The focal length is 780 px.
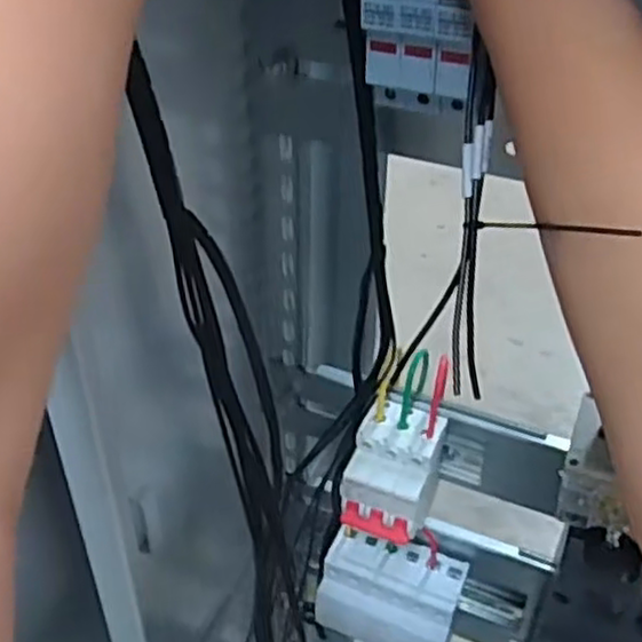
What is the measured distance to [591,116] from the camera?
0.258 metres

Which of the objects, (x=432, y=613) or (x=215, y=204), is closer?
(x=215, y=204)

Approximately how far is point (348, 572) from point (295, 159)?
33.9 centimetres

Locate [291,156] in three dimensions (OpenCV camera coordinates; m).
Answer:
(-0.019, -0.104, 0.493)

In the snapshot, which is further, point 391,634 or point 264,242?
point 391,634

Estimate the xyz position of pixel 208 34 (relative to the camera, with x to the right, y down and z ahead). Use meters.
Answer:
(-0.065, -0.167, 0.452)

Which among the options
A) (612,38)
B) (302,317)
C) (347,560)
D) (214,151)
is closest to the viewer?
(612,38)

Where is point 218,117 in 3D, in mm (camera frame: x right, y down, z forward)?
(-65, -129, 493)

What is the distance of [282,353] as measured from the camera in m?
0.603

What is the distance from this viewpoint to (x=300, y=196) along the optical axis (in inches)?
20.06

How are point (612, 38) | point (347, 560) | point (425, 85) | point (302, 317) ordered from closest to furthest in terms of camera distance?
point (612, 38) < point (425, 85) < point (302, 317) < point (347, 560)

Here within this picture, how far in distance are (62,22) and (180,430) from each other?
0.359 m

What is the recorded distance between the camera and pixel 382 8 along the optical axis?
34.5 cm

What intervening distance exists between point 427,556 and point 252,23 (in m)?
0.430

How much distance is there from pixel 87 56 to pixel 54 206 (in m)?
0.041

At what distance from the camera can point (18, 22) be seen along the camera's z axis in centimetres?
18.4

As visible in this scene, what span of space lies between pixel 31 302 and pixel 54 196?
0.090 ft

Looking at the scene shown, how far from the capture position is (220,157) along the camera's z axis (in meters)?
0.511

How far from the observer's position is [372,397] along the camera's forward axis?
556mm

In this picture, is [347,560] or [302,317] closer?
[302,317]

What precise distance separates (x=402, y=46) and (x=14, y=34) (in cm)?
21.7

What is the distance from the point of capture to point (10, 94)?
0.181 meters

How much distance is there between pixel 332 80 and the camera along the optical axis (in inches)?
18.13
